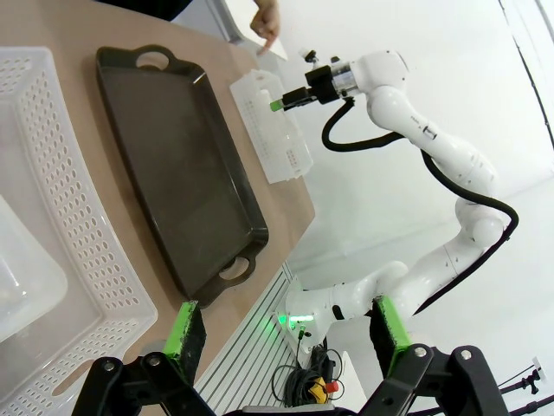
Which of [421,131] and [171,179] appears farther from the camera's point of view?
[421,131]

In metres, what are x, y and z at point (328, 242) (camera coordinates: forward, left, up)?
(1.847, -0.309, -0.179)

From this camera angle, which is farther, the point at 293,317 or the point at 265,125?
the point at 293,317

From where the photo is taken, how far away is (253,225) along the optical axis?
24.80 inches

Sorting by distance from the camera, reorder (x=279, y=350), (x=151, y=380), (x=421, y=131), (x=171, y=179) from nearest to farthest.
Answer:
(x=151, y=380), (x=171, y=179), (x=421, y=131), (x=279, y=350)

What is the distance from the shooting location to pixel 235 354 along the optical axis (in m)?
0.700

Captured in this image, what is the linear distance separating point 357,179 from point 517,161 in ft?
3.106

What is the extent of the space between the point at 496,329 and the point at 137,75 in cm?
212.4

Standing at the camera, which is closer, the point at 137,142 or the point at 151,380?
the point at 151,380

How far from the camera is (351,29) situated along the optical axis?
53.96 inches

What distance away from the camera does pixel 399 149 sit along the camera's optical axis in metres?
1.546

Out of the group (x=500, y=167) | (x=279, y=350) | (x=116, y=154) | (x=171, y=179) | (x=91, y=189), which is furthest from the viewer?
(x=500, y=167)

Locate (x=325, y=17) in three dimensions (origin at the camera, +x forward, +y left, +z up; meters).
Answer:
(1.381, -0.252, 0.992)

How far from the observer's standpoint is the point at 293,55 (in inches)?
59.01

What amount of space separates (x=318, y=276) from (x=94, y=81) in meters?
1.758

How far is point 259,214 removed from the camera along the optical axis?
0.632 m

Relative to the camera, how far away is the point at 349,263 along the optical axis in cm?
186.3

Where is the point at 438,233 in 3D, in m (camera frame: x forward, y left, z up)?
(1.657, -0.939, -0.124)

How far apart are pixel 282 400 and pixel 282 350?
0.161m

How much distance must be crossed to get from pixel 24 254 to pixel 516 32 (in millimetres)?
1995

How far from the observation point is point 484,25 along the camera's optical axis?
1.157 m

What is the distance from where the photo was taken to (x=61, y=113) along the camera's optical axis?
8.98 inches

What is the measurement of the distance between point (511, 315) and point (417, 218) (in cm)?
88.7
